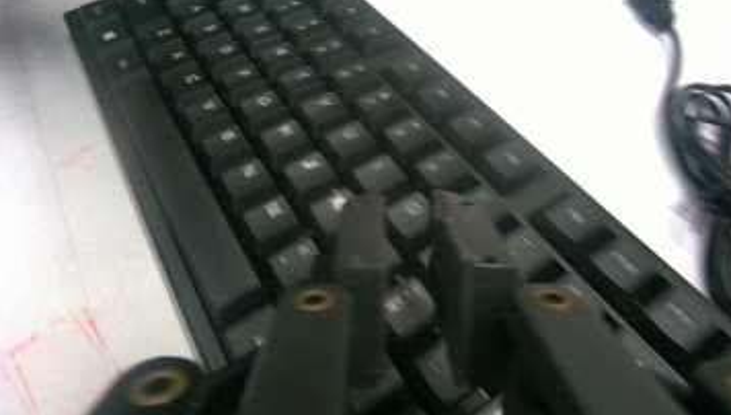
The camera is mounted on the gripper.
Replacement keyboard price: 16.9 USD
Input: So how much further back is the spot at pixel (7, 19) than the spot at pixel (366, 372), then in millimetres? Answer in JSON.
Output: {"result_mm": 161}
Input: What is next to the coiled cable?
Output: A black keyboard is next to the coiled cable.
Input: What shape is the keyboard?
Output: A long rectangle
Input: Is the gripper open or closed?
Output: Open
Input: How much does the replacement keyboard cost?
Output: The replacement keyboard costs 16.9 USD.
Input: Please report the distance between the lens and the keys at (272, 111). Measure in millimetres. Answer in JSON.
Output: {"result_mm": 167}
